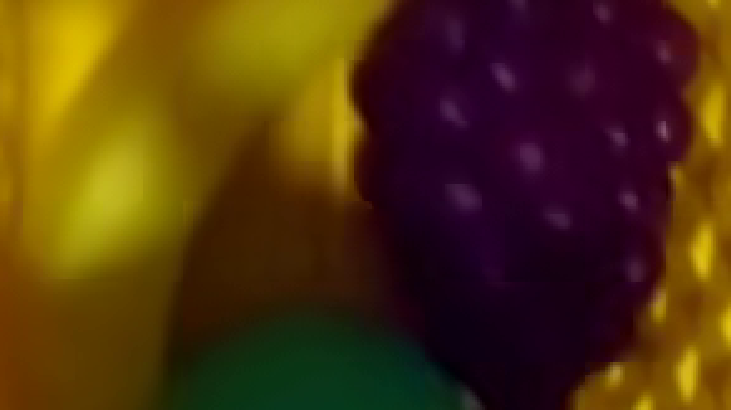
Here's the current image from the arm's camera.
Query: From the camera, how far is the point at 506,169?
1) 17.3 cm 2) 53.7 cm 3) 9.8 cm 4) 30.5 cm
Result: 1) 17.3 cm
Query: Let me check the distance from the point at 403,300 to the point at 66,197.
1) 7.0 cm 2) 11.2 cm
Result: 1) 7.0 cm
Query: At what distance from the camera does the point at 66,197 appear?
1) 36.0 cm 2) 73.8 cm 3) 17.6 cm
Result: 3) 17.6 cm
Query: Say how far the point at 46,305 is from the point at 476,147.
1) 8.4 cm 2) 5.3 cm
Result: 1) 8.4 cm
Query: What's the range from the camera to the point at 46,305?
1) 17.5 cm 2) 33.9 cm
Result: 1) 17.5 cm
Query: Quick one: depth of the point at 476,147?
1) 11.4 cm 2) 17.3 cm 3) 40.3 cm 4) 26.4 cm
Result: 2) 17.3 cm
